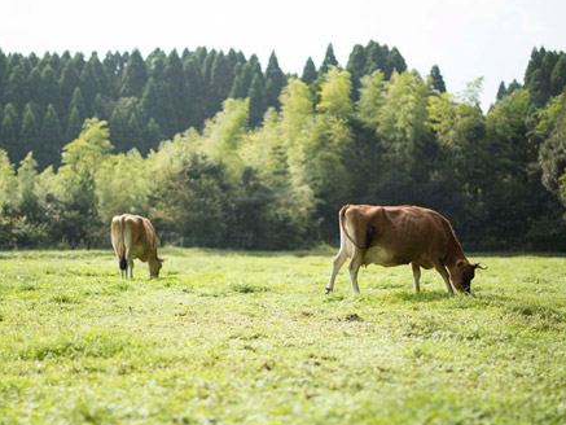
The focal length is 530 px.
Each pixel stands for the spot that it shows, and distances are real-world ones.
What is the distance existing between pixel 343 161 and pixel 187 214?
650 inches

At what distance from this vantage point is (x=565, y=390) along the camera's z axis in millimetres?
4804

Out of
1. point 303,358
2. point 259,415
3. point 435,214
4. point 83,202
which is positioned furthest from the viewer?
point 83,202

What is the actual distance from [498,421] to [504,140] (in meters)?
46.8

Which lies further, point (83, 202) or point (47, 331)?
point (83, 202)

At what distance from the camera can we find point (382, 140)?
48.7 meters

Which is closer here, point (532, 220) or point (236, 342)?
point (236, 342)

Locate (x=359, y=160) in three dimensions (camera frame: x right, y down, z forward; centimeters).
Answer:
(715, -491, 4950)

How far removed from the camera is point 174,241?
3915 cm

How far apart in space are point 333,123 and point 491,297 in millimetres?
39121

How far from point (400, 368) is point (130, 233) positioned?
416 inches

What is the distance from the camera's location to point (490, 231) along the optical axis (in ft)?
147

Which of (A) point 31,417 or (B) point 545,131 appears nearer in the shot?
(A) point 31,417

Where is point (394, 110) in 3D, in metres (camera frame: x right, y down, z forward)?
(10.07, -9.20, 47.98)

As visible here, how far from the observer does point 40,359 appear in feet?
18.7

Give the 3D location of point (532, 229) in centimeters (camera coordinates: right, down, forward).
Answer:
(2013, 141, 4285)

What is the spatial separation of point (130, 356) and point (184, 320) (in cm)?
230

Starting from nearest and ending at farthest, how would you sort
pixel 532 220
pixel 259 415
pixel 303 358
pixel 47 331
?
pixel 259 415
pixel 303 358
pixel 47 331
pixel 532 220

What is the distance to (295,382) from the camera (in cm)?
470

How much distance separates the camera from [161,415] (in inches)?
153

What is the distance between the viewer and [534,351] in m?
6.18

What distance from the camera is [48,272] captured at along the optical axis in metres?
14.9

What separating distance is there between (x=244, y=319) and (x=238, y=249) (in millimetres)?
31850
